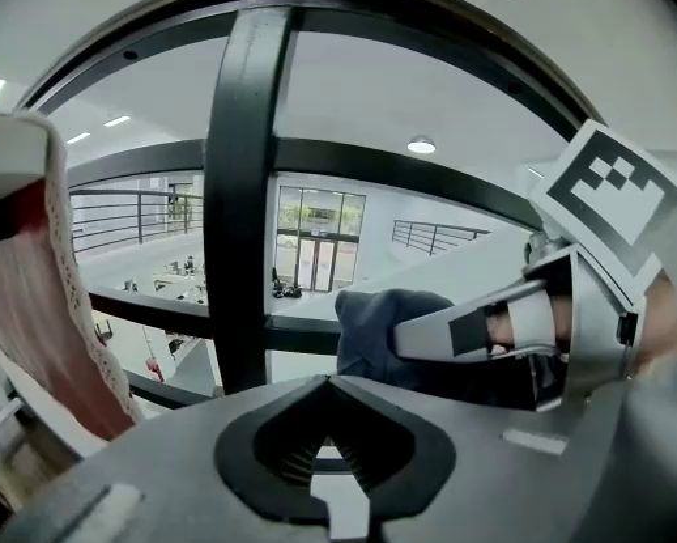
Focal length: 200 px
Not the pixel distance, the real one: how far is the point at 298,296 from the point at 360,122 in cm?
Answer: roughly 623 centimeters
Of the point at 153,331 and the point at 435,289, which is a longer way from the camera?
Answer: the point at 153,331
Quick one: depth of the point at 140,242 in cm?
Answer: roughly 232 centimeters
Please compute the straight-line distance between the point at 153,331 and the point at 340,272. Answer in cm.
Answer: roughly 673 centimeters
